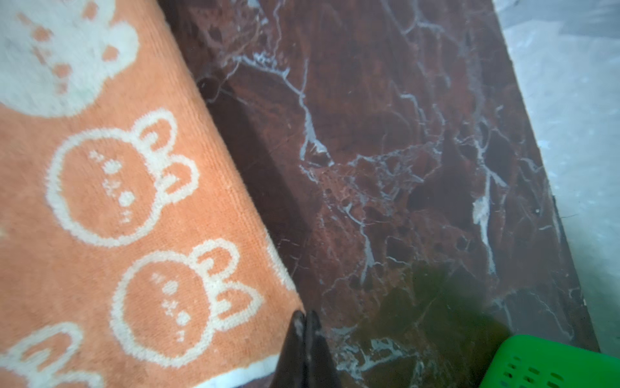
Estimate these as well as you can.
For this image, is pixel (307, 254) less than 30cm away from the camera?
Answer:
yes
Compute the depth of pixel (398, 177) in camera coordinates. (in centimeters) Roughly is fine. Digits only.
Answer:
16
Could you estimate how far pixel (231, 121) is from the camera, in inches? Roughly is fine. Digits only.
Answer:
5
